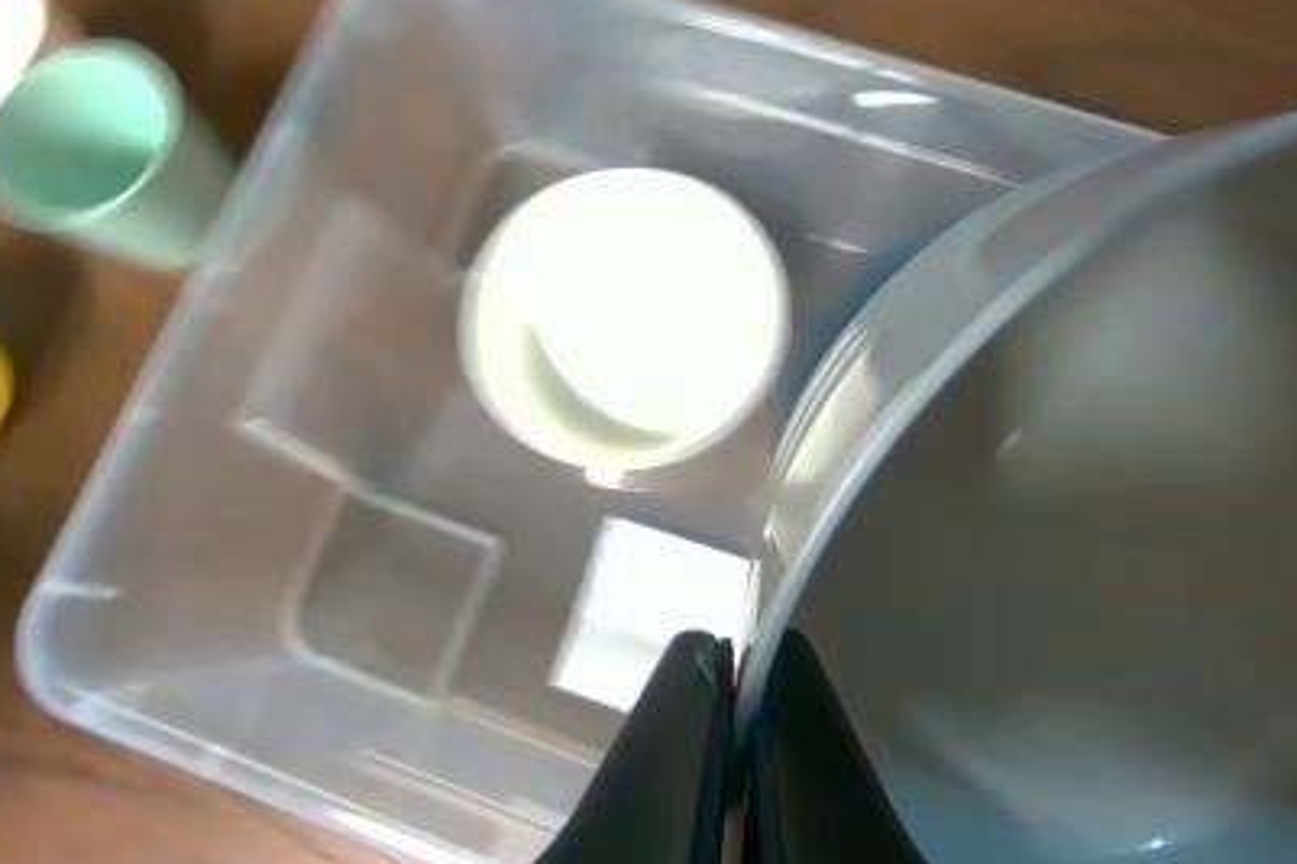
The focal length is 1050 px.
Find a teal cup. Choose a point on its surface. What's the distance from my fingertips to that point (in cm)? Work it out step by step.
Where the fingertips would meet: pixel (725, 717), depth ≈ 9.5 cm
Teal cup: pixel (101, 163), depth ≈ 45.5 cm
Ahead = object depth - fingertip depth = 45.5 - 9.5 = 36.0 cm
Right of the fingertips ≈ -27.3 cm
Down from the fingertips ≈ -10.8 cm
Straight-line distance = sqrt(ahead^2 + right^2 + down^2) = sqrt(36.0^2 + (-27.3)^2 + (-10.8)^2) = 46.5 cm
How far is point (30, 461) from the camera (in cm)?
46.3
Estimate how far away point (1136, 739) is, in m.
0.15
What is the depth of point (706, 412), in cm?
39.5
